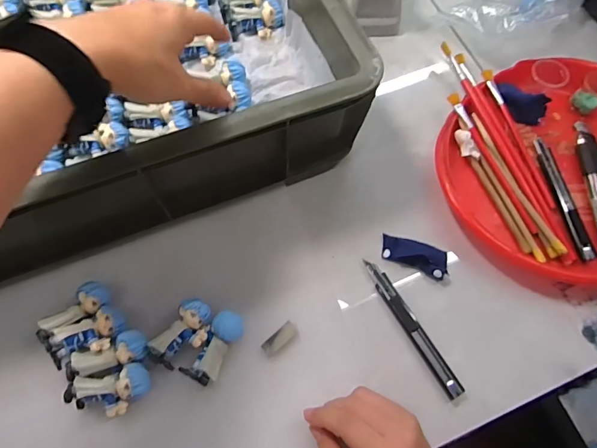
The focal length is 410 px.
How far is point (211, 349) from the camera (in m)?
0.345
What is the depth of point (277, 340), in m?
0.366
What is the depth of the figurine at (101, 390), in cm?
34.1
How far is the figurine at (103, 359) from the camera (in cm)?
34.8
